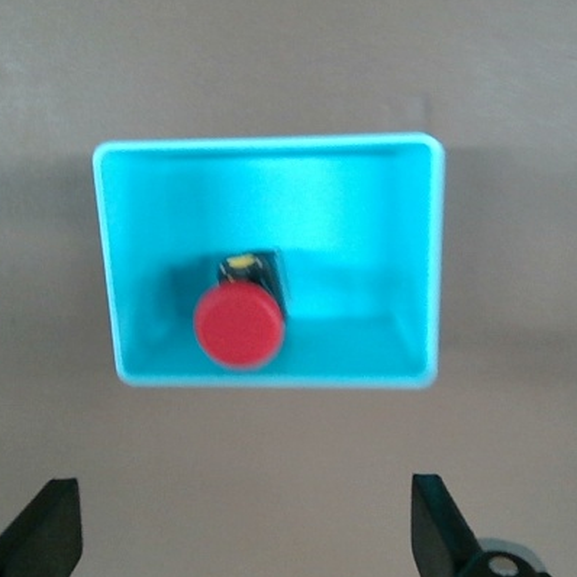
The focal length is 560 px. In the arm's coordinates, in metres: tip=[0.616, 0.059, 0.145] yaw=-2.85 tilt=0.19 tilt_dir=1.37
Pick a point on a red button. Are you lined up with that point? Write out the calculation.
Red button: at (239, 322)
Going straight down, the gripper lands at: (288, 328)
Error right in the image ≈ -0.015 m
Error up in the image ≈ 0.024 m
Image right, in the arm's axes = (cos(yaw), sin(yaw)) = (cos(-2.85), sin(-2.85)) = (-0.958, -0.287)
Image up, in the arm's axes = (-sin(yaw), cos(yaw)) = (0.287, -0.958)
Move = error right × image right + error up × image up = -0.015 × (-0.958, -0.287) + 0.024 × (0.287, -0.958) = (0.021, -0.019) m
New position = tip + move = (0.616, 0.059) + (0.021, -0.019) = (0.637, 0.040) m
Distance to move = √(0.021² + (-0.019)²) = 0.028 m
Lined up (within 0.02 m)? 0.028 ≥ 0.02, so no
